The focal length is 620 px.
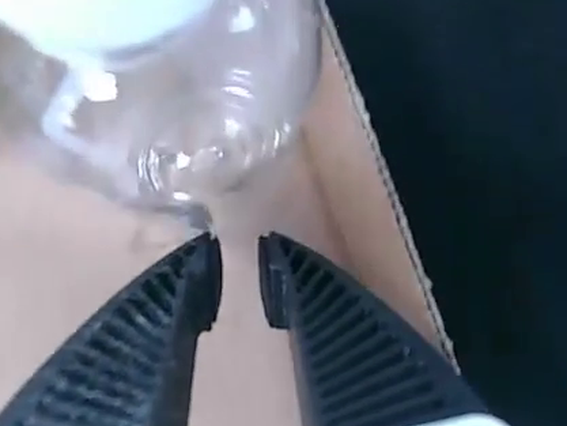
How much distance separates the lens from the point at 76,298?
0.505 feet

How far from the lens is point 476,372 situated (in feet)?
0.548

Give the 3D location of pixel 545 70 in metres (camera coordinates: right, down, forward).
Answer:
(0.073, -0.040, 0.170)

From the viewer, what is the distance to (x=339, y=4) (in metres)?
0.171

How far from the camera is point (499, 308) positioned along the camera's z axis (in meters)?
0.167

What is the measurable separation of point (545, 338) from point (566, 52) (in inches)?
3.09

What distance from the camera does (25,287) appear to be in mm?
154

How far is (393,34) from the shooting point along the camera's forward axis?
0.171 metres

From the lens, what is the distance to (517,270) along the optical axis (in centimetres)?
16.8

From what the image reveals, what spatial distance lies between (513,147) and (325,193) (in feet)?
0.178

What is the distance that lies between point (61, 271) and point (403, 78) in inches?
4.08

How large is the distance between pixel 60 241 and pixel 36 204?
0.037ft

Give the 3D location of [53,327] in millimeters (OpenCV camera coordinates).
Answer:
(-56, 28, 153)

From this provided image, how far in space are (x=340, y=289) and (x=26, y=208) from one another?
0.088 meters

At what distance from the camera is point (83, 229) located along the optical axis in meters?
0.155

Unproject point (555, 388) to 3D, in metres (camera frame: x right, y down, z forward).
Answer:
(0.071, 0.046, 0.166)

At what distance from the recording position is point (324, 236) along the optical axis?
0.524 ft

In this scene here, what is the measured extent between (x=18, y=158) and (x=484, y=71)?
0.126m
